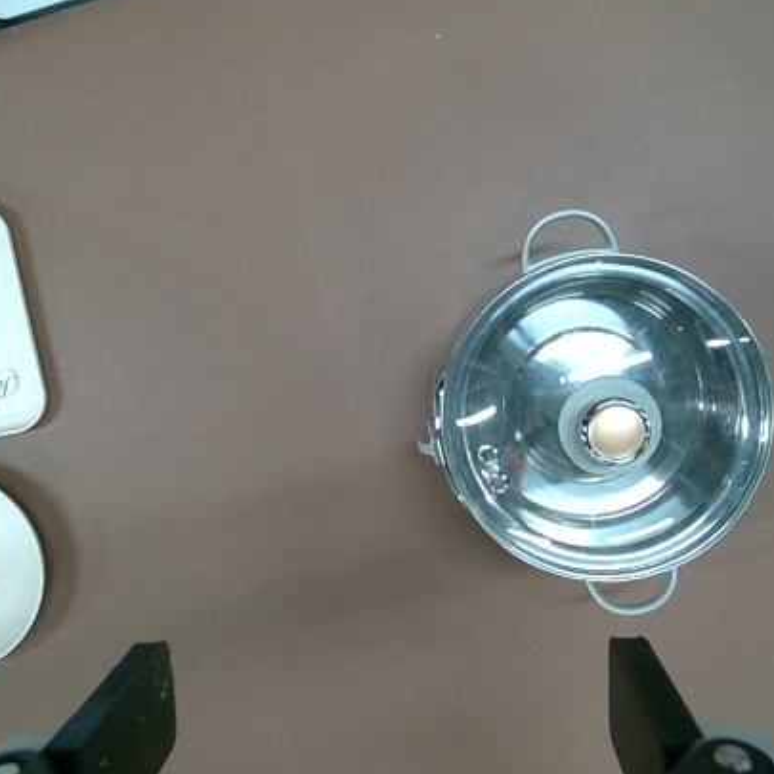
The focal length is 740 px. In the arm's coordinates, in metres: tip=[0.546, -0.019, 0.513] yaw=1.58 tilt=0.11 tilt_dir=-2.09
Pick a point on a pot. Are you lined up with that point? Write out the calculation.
Pot: pixel (602, 419)
Where the gripper would land: (471, 428)
Offset right in the picture: about 0.091 m
Offset up in the picture: about 0.013 m
Picture right, in the arm's axes = (cos(yaw), sin(yaw)) = (cos(1.58), sin(1.58)) = (-0.009, 1.000)
Picture up, in the arm's axes = (-sin(yaw), cos(yaw)) = (-1.000, -0.009)
Move = offset right * picture right + offset up * picture up = 0.091 * (-0.009, 1.000) + 0.013 * (-1.000, -0.009) = (-0.014, 0.091) m
Target = tip + move = (0.546, -0.019) + (-0.014, 0.091) = (0.532, 0.072) m
Length of the move = sqrt((-0.014)^2 + 0.091^2) = 0.092 m
Lined up (within 0.02 m)? 0.092 >= 0.02, so no
